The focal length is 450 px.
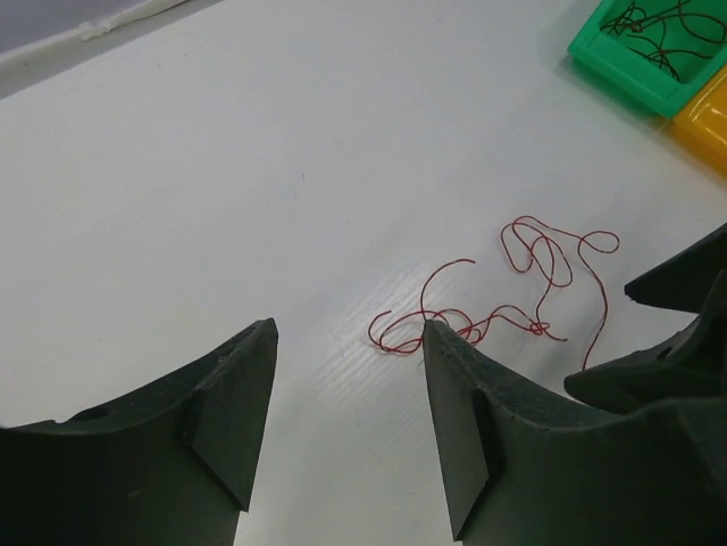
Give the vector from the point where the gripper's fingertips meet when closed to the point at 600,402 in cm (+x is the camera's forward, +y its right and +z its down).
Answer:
(8.2, 12.9, 4.8)

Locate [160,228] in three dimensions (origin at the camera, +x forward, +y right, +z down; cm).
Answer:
(31.7, -14.7, -3.7)

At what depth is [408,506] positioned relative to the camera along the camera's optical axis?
27.4cm

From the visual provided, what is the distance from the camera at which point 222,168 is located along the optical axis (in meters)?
0.34

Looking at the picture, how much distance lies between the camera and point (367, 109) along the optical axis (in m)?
0.39

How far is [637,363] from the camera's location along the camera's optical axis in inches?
7.88

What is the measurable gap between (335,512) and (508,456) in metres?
0.23

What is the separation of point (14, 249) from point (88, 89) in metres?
0.14

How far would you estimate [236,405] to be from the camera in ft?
0.35

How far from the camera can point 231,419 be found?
102mm

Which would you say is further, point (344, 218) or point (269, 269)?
point (344, 218)

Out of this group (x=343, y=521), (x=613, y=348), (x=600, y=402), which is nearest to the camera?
(x=600, y=402)

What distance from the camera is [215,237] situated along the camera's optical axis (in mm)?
321

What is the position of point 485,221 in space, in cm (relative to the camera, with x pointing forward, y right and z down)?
(36.6, 9.8, -4.8)

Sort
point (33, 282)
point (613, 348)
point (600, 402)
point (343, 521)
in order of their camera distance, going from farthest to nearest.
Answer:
point (613, 348)
point (33, 282)
point (343, 521)
point (600, 402)

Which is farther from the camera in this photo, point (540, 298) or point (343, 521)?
point (540, 298)

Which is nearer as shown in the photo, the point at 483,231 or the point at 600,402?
the point at 600,402

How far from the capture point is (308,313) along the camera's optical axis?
0.31m

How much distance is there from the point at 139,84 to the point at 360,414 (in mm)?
316

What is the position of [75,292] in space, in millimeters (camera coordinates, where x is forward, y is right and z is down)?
(290, -191, 9)

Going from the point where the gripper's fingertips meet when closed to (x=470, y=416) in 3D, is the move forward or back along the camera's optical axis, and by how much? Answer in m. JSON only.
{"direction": "back", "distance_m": 0.063}

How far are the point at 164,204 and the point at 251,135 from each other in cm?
9.0

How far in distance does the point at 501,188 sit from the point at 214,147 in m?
0.24

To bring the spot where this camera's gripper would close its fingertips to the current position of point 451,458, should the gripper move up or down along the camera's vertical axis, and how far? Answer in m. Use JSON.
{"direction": "down", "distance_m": 0.027}

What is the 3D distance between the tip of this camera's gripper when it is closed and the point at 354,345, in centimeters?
16.1

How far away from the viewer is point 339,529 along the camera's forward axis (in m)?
0.26

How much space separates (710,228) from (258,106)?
0.42 meters
